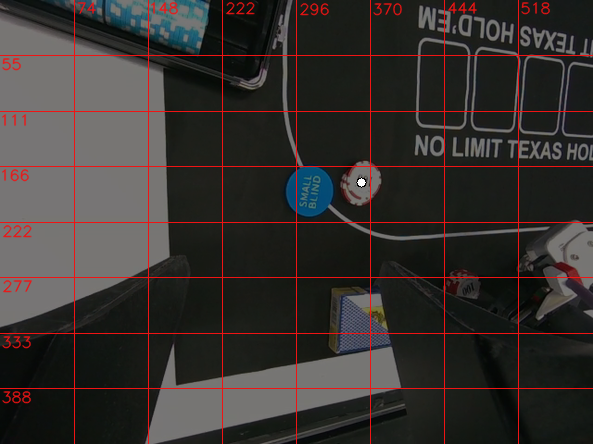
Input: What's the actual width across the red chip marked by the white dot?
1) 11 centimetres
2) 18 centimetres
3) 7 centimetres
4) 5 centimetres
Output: 4)
